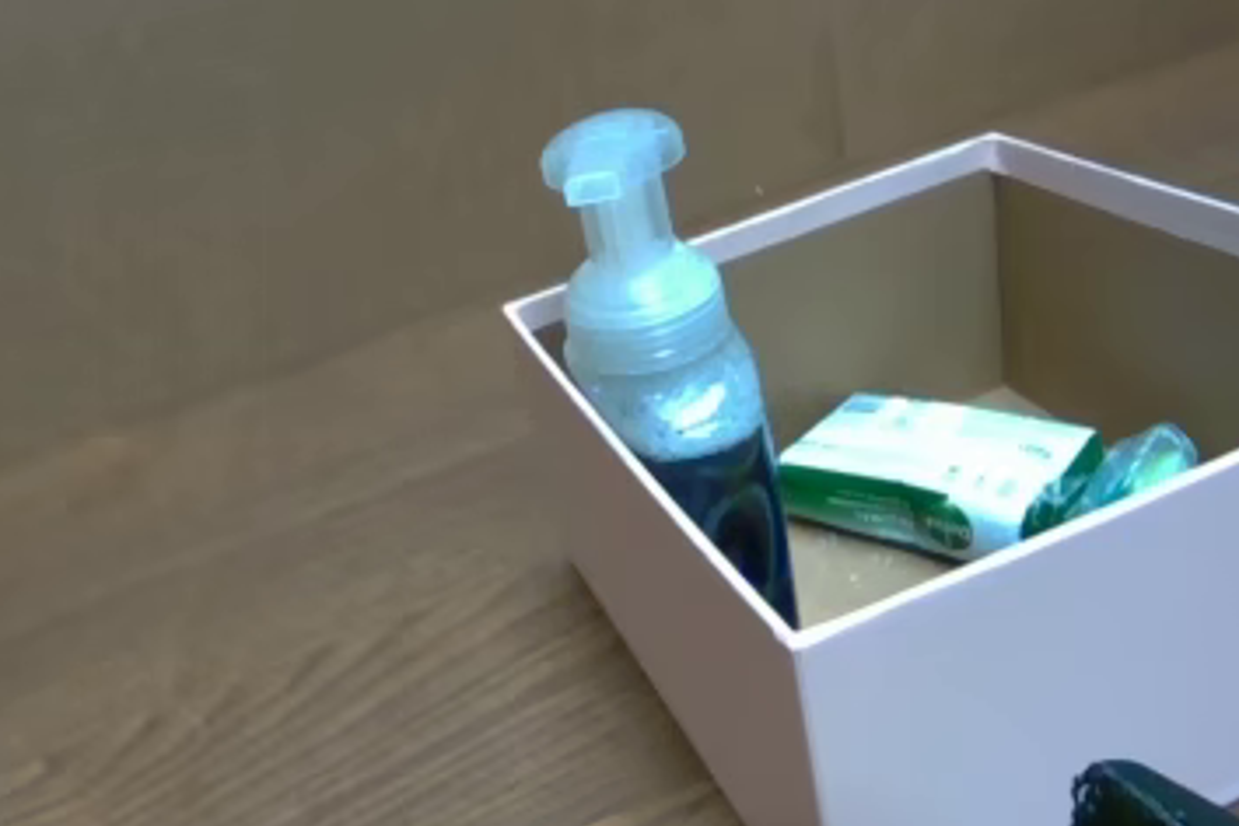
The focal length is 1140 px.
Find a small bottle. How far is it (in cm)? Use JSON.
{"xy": [659, 355], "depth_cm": 28.2}
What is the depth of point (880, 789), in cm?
22.1
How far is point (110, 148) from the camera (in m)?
0.546
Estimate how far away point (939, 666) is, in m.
0.212
